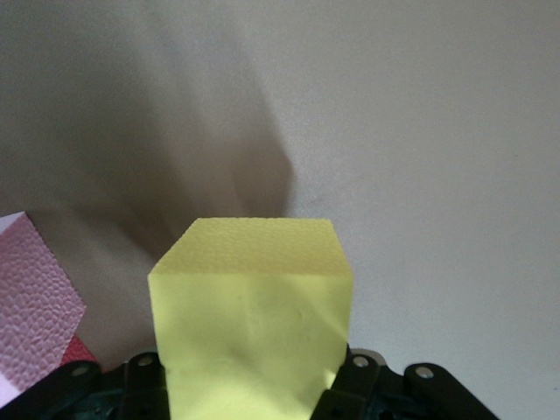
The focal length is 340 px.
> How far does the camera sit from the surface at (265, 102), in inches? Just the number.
6.1
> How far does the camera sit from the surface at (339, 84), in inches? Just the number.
6.3
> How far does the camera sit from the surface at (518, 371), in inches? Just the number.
11.9
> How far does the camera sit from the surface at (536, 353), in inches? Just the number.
11.6
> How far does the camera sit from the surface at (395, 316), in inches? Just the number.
9.3
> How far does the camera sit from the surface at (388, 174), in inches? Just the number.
7.3
